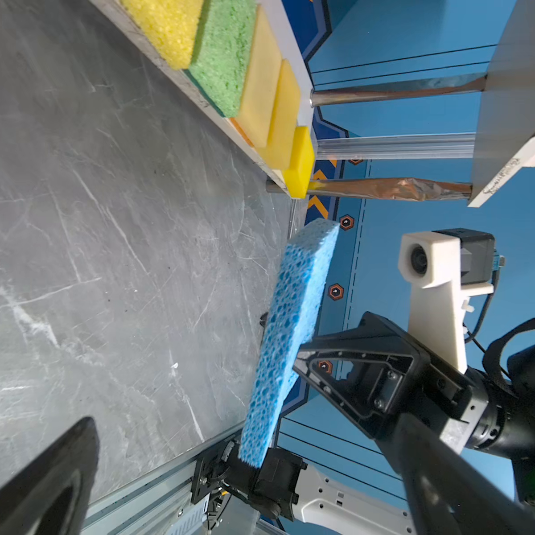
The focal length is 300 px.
Operator: What forward advance puts the fingertips level with the bright yellow block seen at (274, 153)? In centimetres, please. No need to be exact.
Robot: 34 centimetres.
Operator: how much left or right till im lined up with the blue sponge seen at (307, 257)
In centimetres, please. No need to be exact.
Robot: 3 centimetres right.
Operator: Measure the gap from the fingertips to the green sponge seen at (227, 21). In centimetres, please. No need to be exact.
Robot: 31 centimetres.
Operator: fingertips to the yellow sponge seen at (265, 56), full move in tool frame pls
In centimetres, please. No need to be exact.
Robot: 3 centimetres right; 13 centimetres up; 33 centimetres forward.
Operator: Does the extended centerline of the gripper come within 3 centimetres of the bright yellow block seen at (274, 153)? Answer yes or no.
Robot: No.
Operator: how much up/down does the arm need to go, in the gripper frame, to face the blue sponge seen at (307, 257) straight on
In centimetres, please. No need to be exact.
Robot: 3 centimetres up.
